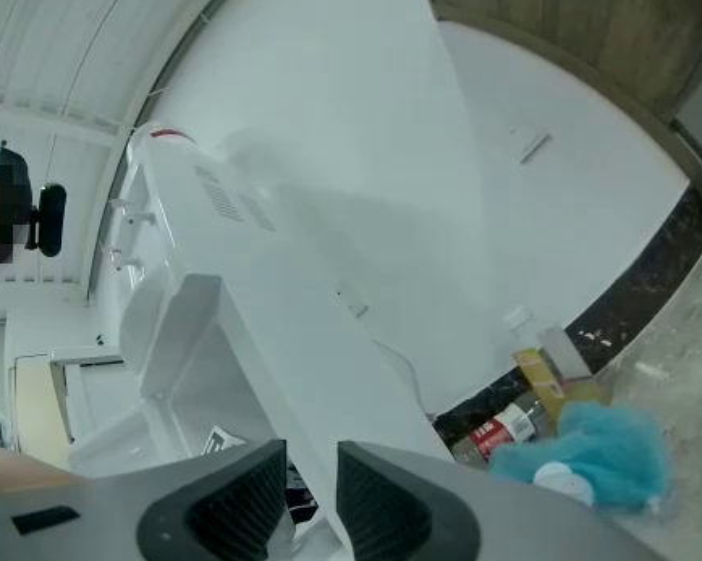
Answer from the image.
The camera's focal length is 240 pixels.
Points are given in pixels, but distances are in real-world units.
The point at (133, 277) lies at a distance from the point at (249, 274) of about 13.2 inches.
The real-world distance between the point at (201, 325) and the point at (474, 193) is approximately 19.6 inches.
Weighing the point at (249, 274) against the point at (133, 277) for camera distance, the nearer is the point at (249, 274).
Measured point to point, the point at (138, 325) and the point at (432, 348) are 18.7 inches apart.
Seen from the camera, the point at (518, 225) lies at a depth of 15.8 inches.
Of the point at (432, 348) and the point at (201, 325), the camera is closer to the point at (201, 325).
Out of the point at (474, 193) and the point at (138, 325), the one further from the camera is the point at (474, 193).
